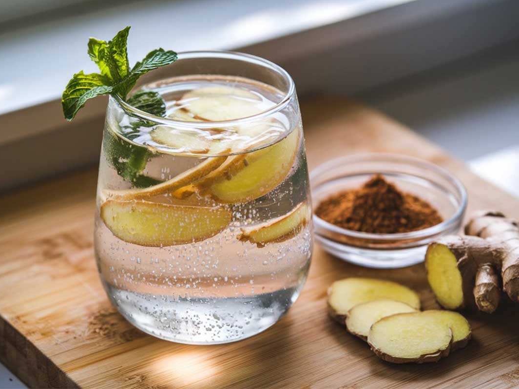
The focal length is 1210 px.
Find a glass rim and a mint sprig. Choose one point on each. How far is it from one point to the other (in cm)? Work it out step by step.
Glass rim: pixel (228, 122), depth ≈ 46.3 cm
Mint sprig: pixel (119, 86), depth ≈ 48.9 cm
Gap in the image plane ≈ 4.7 cm
Depth gap = 48.9 − 46.3 = 2.6 cm
Straight-line distance = √(gap in the image plane² + depth gap²) = √(4.7² + 2.6²) = 5.4 cm
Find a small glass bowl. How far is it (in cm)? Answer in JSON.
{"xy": [405, 181], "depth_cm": 62.1}
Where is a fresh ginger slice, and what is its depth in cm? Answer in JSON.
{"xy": [163, 222], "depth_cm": 47.1}
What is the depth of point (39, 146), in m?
0.635
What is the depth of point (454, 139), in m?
0.751
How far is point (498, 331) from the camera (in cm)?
52.0
